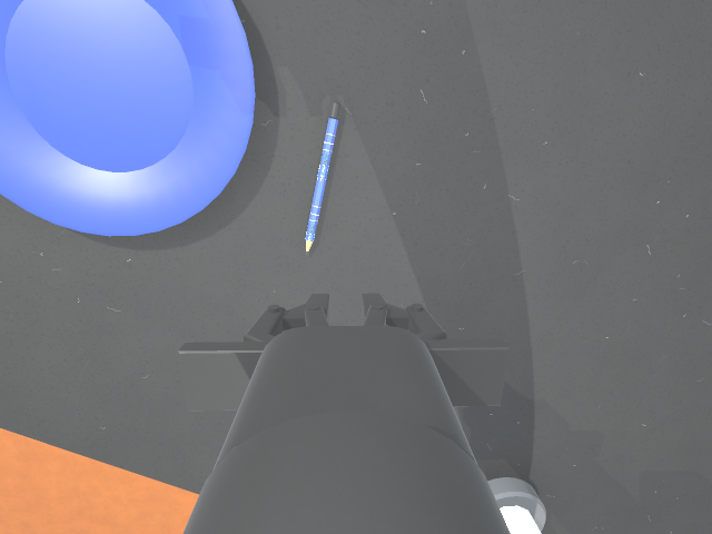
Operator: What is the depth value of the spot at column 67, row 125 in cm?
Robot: 24.7
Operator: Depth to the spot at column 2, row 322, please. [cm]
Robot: 29.0
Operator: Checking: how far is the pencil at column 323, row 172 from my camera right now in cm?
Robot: 26.7
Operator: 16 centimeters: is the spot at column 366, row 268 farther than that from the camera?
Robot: Yes.
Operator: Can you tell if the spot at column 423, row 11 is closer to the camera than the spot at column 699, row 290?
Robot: Yes.
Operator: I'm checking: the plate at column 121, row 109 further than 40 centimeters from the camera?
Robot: No.
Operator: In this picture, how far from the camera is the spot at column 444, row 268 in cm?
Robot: 30.5
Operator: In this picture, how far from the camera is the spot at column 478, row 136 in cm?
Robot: 27.4
